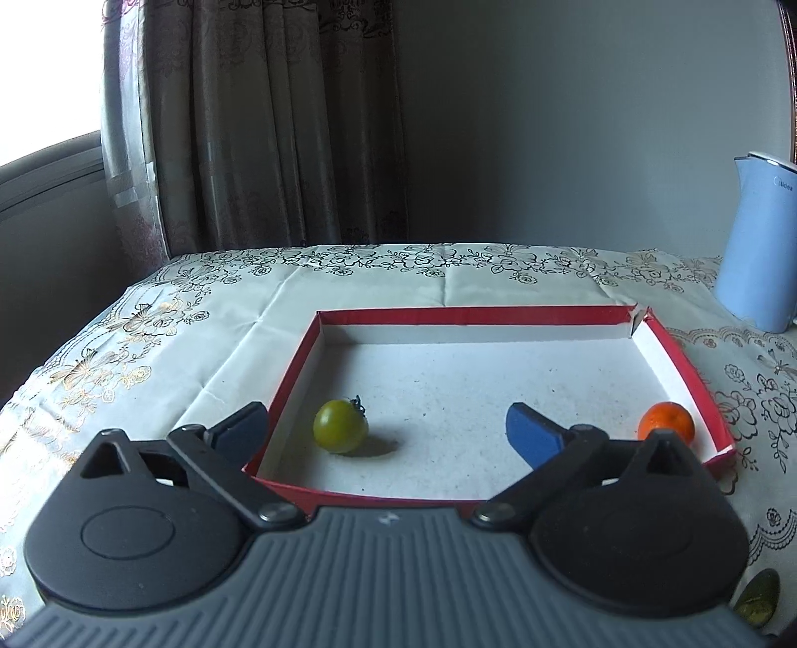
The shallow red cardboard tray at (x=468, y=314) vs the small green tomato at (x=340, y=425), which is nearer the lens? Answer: small green tomato
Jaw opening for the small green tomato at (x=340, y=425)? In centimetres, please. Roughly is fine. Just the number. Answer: 3
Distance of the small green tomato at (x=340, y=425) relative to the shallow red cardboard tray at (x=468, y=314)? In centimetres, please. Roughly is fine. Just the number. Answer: 16
